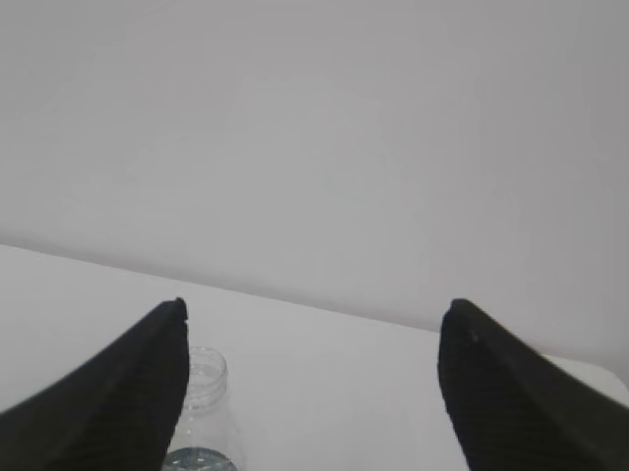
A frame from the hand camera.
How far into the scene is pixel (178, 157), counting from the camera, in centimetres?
52.8 centimetres.
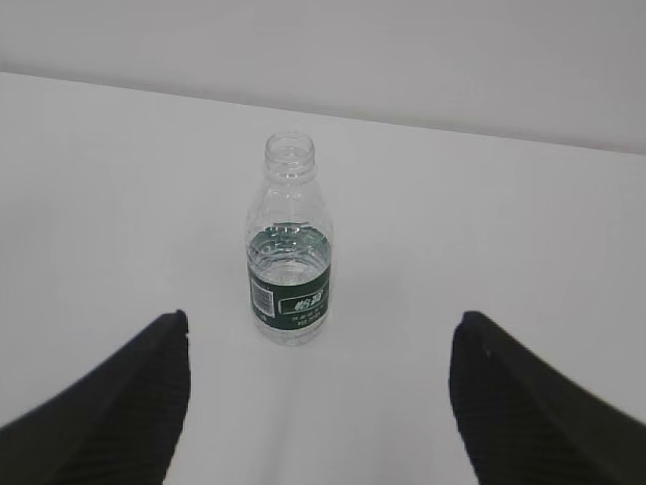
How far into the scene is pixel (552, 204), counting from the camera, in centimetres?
52.4 centimetres.
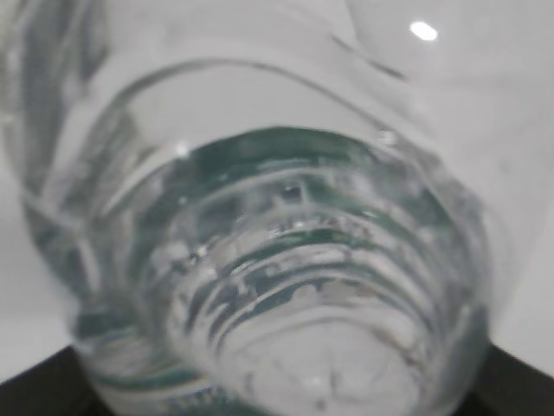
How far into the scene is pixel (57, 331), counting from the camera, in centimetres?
29.0 centimetres.
